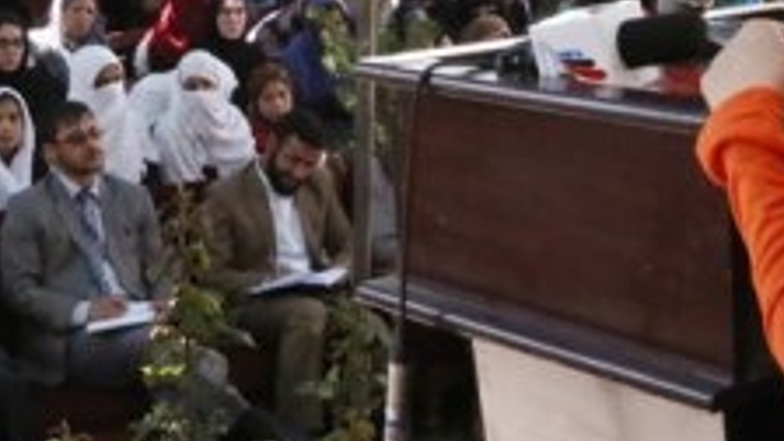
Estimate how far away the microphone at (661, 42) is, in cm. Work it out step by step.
Opposite edges: (617, 55), (719, 44)
Physical span across the view: about 9.5 cm
Span in pixels = sqrt((719 - 617)^2 + (55 - 44)^2) = 103 px
Focal length: about 2150 px
Distance from the camera = focal length * physical span / span in pixels = 2150 * 9.5 / 103 = 198.3 cm
